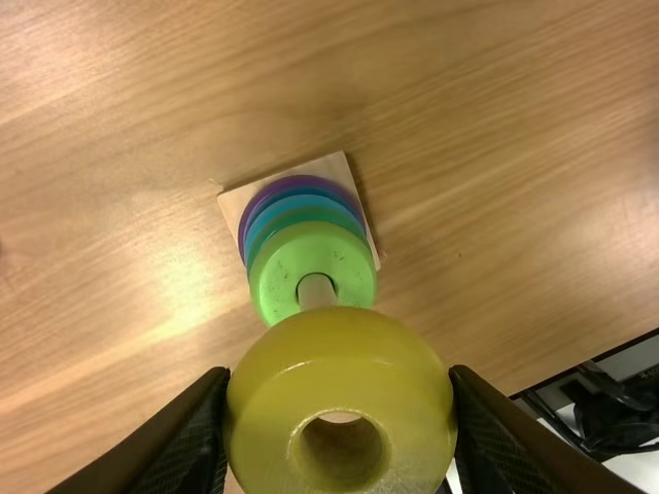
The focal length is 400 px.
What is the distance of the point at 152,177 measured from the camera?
0.844 ft

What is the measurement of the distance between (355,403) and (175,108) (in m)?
0.231

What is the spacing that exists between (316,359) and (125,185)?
0.757 ft

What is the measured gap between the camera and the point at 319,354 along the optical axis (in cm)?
7.6

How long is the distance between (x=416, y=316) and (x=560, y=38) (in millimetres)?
217

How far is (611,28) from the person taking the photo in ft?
0.888

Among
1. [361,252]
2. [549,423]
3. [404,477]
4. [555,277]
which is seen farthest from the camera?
[549,423]

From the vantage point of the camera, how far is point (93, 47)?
233 millimetres

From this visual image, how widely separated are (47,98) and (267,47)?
134 millimetres

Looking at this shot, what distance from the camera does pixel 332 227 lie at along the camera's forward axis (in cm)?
16.7

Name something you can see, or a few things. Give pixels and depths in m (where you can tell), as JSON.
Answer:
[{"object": "peg", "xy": [317, 293], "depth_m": 0.147}, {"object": "light green ring", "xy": [280, 272]}, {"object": "yellow ring", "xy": [335, 341]}]

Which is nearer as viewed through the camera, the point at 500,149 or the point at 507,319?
the point at 500,149

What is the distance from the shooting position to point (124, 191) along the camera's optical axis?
257 millimetres

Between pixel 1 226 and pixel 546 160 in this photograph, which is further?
pixel 546 160

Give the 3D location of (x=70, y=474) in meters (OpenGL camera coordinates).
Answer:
(-0.202, -0.177, -0.306)

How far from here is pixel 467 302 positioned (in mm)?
312

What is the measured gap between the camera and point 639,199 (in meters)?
0.308

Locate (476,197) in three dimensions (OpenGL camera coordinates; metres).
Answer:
(0.103, 0.035, -0.290)
